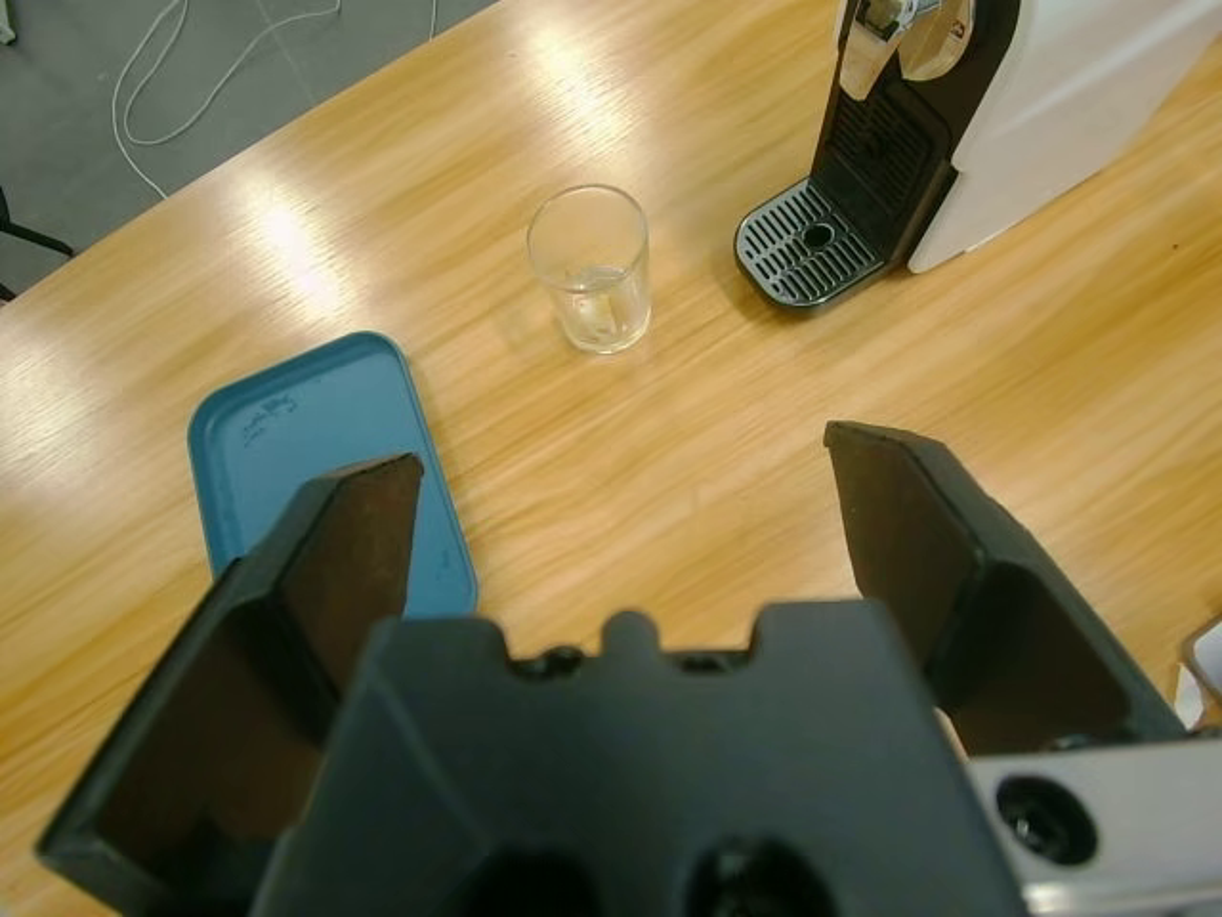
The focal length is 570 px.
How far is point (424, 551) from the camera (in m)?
0.380
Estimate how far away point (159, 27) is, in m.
1.639
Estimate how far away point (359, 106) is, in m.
0.478
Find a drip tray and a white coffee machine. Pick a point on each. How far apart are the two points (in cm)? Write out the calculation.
Drip tray: pixel (799, 249), depth ≈ 37.8 cm
White coffee machine: pixel (974, 109), depth ≈ 25.3 cm
Gap across the image ≈ 4.3 cm
Depth gap = 37.8 - 25.3 = 12.5 cm
Straight-line distance = √(gap across the image² + depth gap²) = √(4.3² + 12.5²) = 13.2 cm
